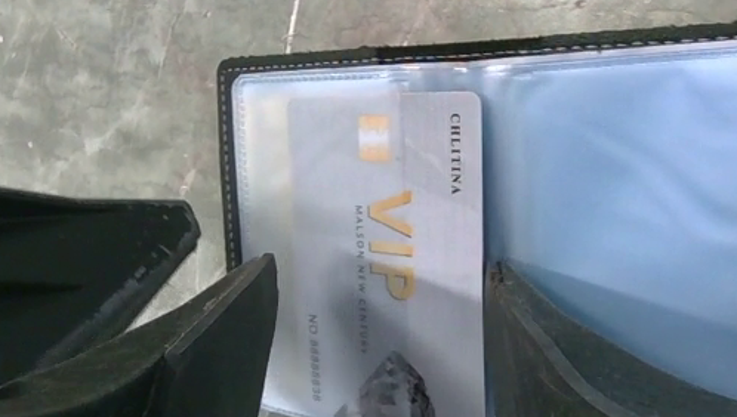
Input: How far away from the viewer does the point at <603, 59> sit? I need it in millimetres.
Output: 129 millimetres
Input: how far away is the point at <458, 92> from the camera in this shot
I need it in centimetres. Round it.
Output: 14 centimetres
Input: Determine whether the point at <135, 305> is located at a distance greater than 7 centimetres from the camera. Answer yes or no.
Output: yes
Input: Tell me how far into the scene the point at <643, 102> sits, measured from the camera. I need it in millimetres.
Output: 124 millimetres
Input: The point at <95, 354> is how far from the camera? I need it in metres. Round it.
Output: 0.09 metres
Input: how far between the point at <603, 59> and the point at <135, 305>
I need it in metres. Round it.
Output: 0.12 metres
